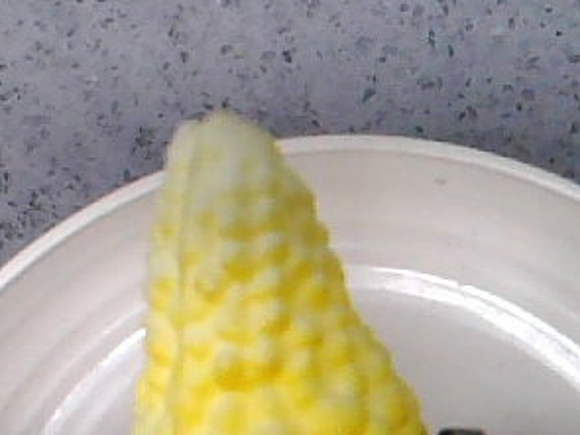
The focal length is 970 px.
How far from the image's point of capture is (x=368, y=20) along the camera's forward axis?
0.229 meters

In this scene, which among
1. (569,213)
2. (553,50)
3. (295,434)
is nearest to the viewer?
(295,434)

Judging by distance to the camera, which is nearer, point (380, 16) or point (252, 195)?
point (252, 195)

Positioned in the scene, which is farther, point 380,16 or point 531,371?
point 380,16

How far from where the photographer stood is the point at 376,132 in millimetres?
222

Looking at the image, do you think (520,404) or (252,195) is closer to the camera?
(252,195)

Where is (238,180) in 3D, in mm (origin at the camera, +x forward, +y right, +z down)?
(108, -6, -4)

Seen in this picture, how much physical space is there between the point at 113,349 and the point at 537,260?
0.088m

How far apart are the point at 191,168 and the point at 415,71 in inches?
4.97

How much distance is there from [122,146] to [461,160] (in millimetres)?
79

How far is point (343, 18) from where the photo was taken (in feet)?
0.753

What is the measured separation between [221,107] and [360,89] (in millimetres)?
32

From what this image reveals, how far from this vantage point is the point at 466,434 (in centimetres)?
11.6

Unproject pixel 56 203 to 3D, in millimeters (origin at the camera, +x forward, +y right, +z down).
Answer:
(221, -53, -3)

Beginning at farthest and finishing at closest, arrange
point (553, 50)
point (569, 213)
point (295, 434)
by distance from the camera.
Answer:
point (553, 50) → point (569, 213) → point (295, 434)

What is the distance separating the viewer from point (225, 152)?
109 mm

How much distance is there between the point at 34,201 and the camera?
22.1 cm

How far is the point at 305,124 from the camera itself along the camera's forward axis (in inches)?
8.79

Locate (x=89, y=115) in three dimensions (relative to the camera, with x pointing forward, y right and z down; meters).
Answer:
(0.226, -0.046, -0.023)

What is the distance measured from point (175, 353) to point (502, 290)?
0.107 meters

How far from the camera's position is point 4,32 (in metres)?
0.232

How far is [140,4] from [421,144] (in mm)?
81

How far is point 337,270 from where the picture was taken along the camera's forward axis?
11.5 cm
